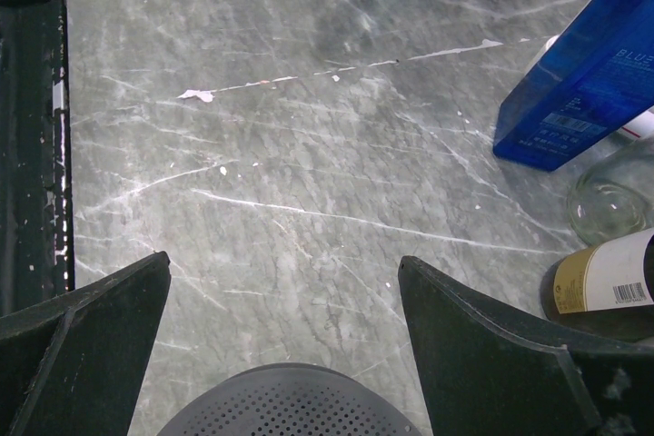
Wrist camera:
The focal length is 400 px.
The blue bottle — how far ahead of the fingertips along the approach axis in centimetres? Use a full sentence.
Along where the gripper points, the separation between its tips and the blue bottle is 14.4 centimeters.
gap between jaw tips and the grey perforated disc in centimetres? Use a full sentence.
The separation between the fingertips and the grey perforated disc measures 12.3 centimeters.
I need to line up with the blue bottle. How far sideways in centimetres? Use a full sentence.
I need to move sideways to line up with the blue bottle, and the move is 19.7 centimeters right.
